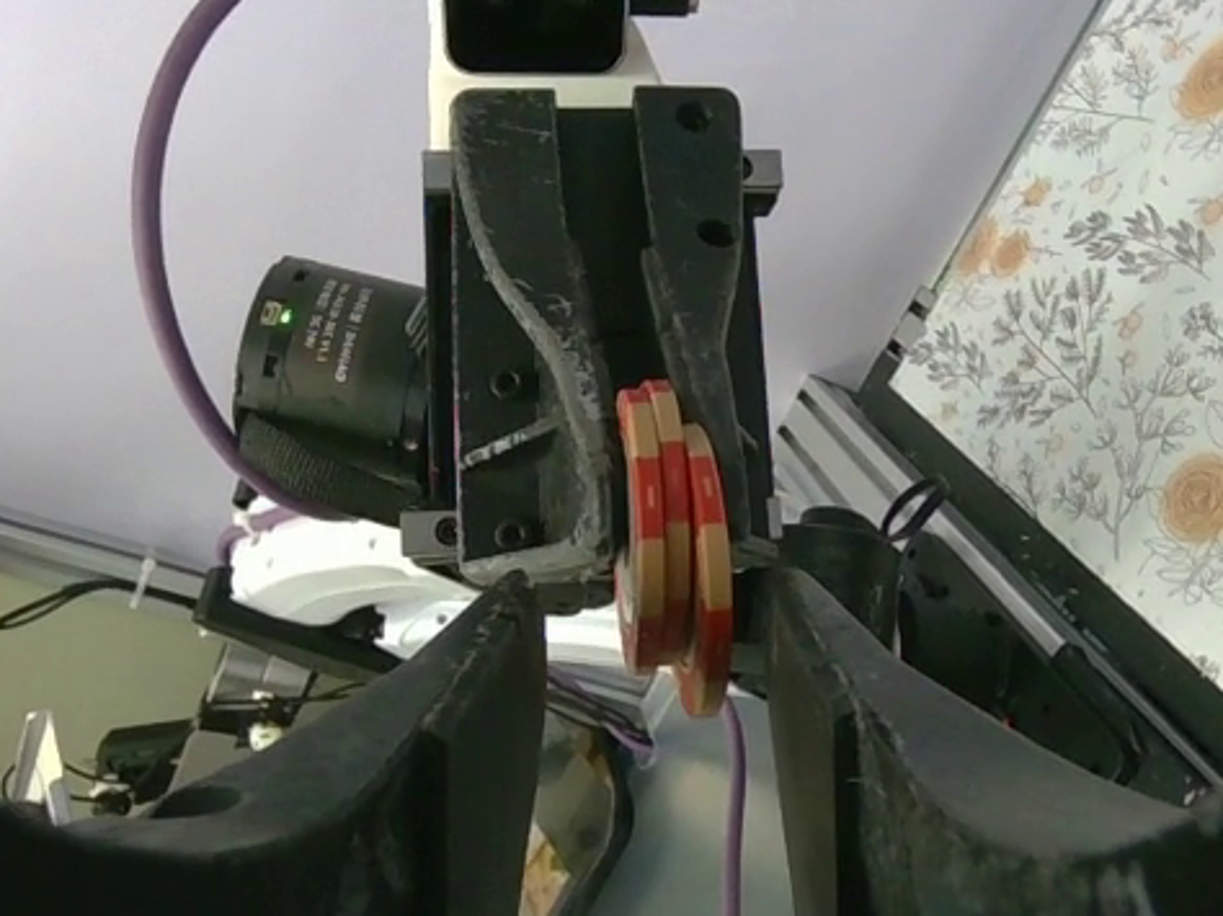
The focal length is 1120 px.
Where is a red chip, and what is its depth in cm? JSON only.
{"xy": [700, 672], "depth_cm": 14.4}
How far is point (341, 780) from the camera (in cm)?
7.9
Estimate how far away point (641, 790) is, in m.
0.830
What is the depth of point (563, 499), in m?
0.194
